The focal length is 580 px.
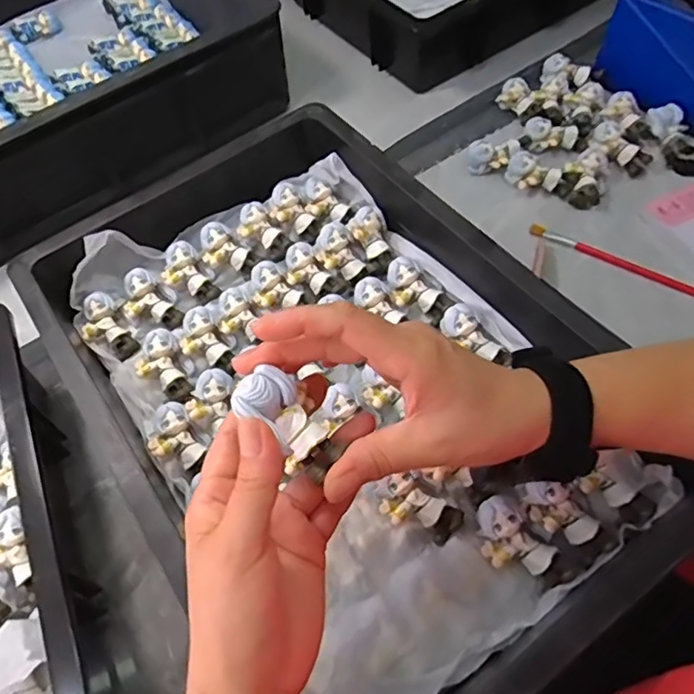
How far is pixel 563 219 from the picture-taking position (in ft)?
1.802

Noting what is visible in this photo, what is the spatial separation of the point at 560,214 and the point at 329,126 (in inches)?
9.07

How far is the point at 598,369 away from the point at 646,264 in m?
0.256

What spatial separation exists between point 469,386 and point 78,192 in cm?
47.9

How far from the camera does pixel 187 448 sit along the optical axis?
40.1 cm

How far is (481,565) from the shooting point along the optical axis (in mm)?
369

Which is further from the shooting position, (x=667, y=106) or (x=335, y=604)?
(x=667, y=106)

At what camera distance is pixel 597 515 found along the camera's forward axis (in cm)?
38.6

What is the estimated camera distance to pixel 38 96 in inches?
25.28

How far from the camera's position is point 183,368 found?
454 mm

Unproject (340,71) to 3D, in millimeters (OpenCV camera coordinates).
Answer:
(-10, -333, 694)

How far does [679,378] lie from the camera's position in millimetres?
313

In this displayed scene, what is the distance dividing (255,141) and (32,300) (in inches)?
9.31

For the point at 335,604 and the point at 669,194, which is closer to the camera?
the point at 335,604

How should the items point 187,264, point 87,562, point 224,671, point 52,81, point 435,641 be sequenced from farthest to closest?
point 52,81, point 187,264, point 87,562, point 435,641, point 224,671

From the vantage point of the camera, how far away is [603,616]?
29.5 cm

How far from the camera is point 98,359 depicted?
1.522ft

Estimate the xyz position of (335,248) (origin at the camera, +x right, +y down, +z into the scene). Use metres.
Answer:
(-0.011, -0.084, 0.493)

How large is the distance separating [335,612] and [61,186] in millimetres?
470

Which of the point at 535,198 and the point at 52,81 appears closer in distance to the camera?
the point at 535,198

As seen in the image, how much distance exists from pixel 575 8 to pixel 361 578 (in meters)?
0.683

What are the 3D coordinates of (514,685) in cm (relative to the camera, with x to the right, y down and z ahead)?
(8.0, 16.5, 28.8)

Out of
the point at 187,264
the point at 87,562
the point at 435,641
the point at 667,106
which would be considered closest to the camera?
the point at 435,641
